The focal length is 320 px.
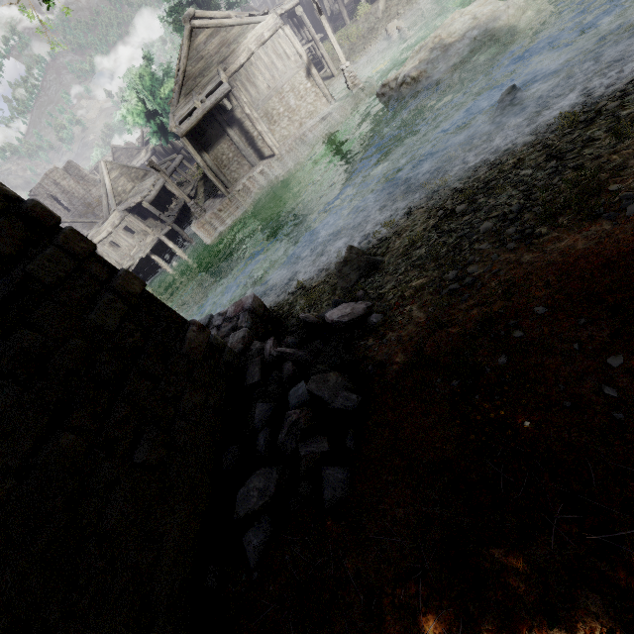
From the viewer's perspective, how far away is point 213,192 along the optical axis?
101 feet

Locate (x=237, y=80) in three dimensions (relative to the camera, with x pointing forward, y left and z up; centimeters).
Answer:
(2133, 537, 1590)

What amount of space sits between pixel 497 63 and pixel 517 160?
31.3 feet

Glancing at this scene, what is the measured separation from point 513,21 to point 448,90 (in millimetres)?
3187

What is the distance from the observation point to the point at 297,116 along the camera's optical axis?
2309 cm

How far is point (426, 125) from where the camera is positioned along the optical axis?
13.4 m

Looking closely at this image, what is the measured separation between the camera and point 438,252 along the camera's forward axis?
6020mm

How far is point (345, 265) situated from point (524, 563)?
6.41 m

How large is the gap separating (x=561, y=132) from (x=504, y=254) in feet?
13.3

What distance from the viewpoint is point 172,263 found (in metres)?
27.8

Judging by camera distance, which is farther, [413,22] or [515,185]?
[413,22]

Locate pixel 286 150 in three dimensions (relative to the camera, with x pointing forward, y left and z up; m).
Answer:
(21.67, 2.07, 11.41)

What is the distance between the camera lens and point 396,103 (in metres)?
15.4

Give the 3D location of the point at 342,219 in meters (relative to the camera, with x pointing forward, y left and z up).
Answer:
(12.28, -0.98, 3.78)

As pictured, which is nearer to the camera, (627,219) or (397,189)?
(627,219)

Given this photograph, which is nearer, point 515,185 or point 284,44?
point 515,185

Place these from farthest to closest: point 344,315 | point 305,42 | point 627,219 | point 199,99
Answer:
point 305,42 > point 199,99 > point 344,315 > point 627,219

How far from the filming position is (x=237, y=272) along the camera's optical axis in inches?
653

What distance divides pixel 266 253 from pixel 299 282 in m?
6.53

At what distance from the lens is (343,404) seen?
4.27m

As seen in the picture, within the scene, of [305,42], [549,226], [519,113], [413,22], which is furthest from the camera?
[305,42]

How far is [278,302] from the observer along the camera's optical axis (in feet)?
33.0

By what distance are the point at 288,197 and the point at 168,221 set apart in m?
13.5
